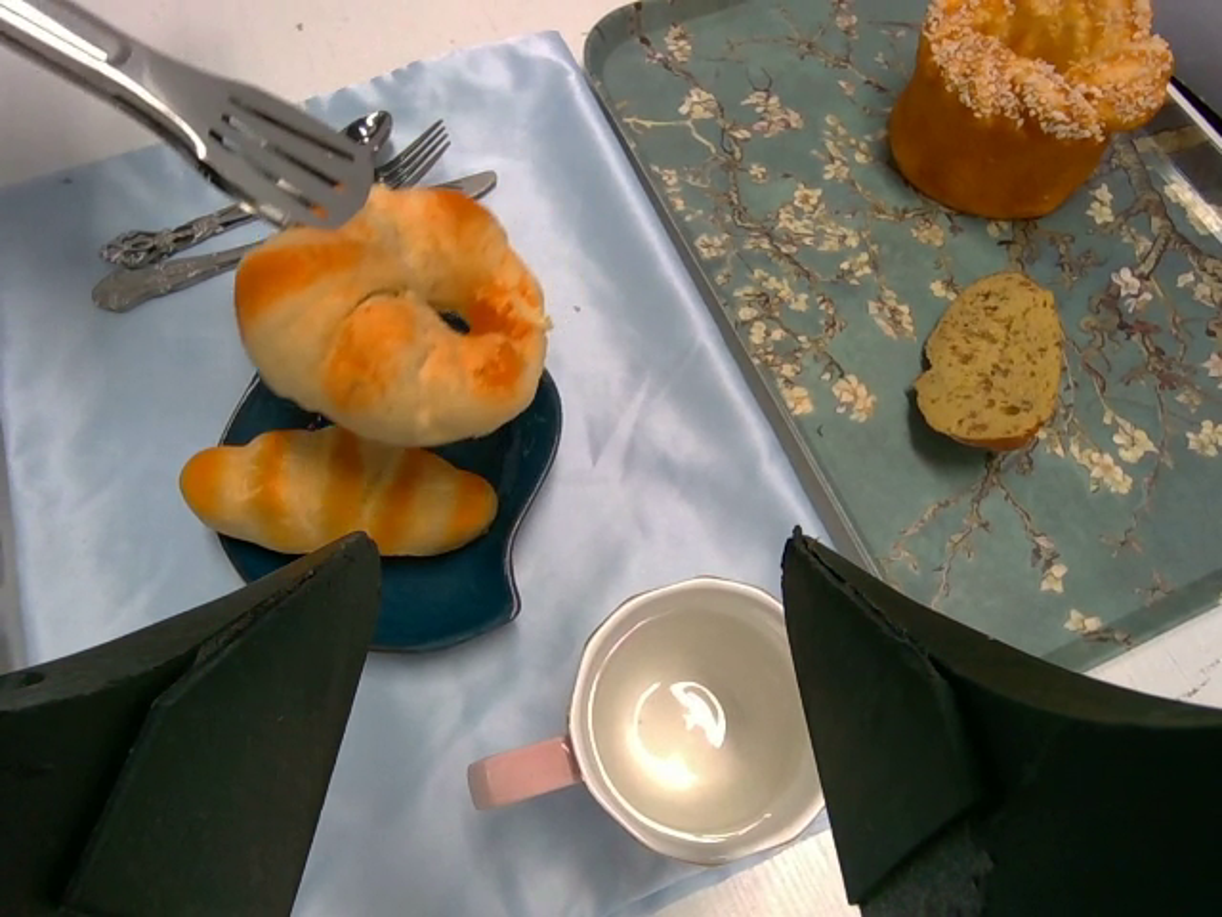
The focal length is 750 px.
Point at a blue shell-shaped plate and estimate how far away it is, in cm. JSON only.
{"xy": [443, 600], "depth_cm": 32.2}
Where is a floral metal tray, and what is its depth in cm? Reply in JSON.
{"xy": [1072, 545], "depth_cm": 35.2}
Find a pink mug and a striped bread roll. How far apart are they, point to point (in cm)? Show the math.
Pink mug: at (684, 740), depth ≈ 31.3 cm
Striped bread roll: at (291, 491), depth ≈ 30.6 cm
Offset in the image plane ≈ 19.3 cm
Depth offset = 31.3 − 30.6 = 0.7 cm
Total distance = √(offset in the image plane² + depth offset²) = √(19.3² + 0.7²) = 19.3 cm
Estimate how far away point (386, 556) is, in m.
0.333
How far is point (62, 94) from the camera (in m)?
0.456
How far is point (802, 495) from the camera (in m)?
0.358
